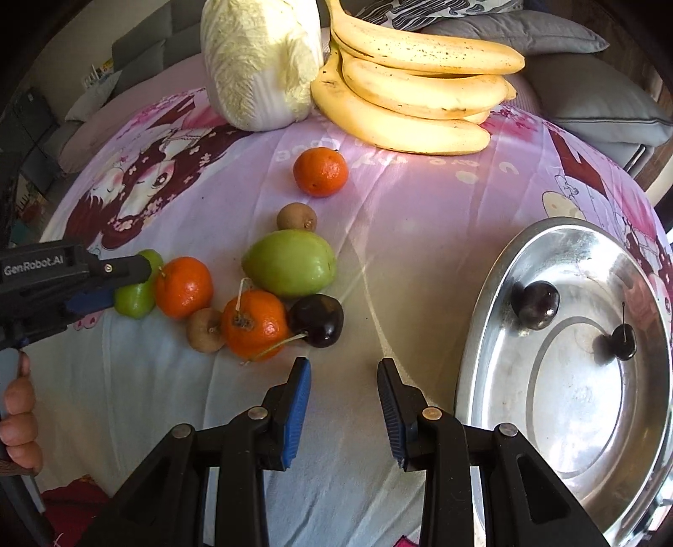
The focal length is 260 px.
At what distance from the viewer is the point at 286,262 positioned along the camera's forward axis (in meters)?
0.129

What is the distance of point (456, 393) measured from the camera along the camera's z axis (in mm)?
97

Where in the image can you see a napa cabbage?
(261, 59)

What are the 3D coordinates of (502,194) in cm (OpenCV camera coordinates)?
(12.4, -8.0, 16.1)

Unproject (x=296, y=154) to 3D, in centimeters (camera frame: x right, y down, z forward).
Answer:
(-3.8, -12.0, 19.2)

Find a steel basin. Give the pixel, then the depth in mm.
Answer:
(471, 358), 99 mm

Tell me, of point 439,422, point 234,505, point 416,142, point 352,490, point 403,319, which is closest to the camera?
point 234,505

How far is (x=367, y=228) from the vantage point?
162 millimetres

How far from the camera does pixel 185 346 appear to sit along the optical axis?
141mm

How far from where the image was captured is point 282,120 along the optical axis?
0.202 meters

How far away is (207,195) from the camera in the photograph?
0.188m

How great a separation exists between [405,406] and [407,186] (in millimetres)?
151

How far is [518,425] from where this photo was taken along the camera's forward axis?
11.0 cm

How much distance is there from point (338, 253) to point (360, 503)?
0.143 meters

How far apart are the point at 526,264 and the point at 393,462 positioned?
0.434 ft

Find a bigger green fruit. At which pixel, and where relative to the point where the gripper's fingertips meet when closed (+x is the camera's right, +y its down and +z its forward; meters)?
(290, 263), offset (-0.027, -0.053, 0.000)

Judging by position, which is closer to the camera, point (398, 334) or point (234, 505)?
point (234, 505)

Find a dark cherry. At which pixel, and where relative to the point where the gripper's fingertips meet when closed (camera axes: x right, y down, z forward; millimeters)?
(316, 320), offset (-13, -25, -5)

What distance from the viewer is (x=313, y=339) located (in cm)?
12.5

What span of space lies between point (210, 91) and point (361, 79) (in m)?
0.141

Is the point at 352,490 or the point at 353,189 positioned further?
the point at 353,189
